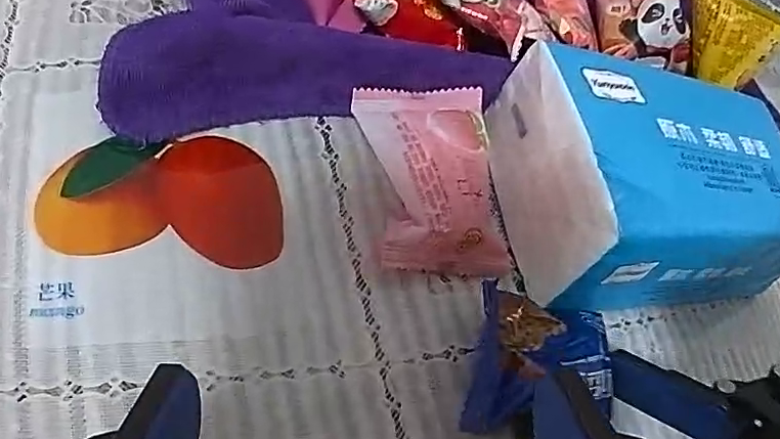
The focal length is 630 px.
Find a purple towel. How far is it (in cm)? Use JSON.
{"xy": [250, 55], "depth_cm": 20.5}
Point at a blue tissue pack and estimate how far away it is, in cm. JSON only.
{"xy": [642, 184], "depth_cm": 19.8}
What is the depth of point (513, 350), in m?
0.196
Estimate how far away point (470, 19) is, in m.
0.241
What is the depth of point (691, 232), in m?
0.198
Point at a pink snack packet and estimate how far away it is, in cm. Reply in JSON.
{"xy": [426, 138], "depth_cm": 22.3}
